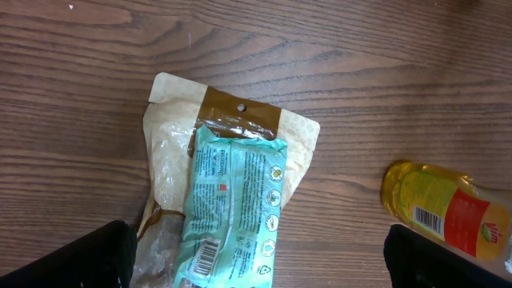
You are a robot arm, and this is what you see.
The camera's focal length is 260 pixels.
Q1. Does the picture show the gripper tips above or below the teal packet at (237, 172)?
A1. below

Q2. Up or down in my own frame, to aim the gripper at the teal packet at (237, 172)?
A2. down

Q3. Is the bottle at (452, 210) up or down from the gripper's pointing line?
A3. down

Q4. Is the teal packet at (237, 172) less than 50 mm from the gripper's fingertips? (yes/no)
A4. no

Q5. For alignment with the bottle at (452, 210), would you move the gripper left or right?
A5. right

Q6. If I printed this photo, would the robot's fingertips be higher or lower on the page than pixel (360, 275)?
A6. higher

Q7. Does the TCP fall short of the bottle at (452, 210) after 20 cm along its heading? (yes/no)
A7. no

